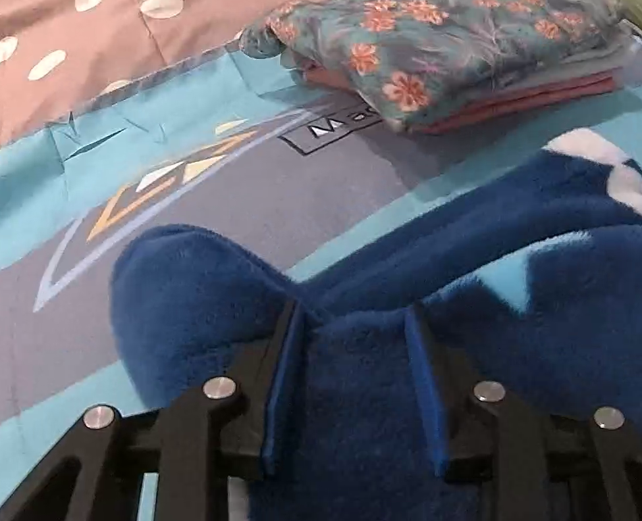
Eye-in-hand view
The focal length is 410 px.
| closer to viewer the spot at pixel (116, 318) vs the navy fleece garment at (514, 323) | navy fleece garment at (514, 323) |
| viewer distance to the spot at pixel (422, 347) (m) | 0.101 |
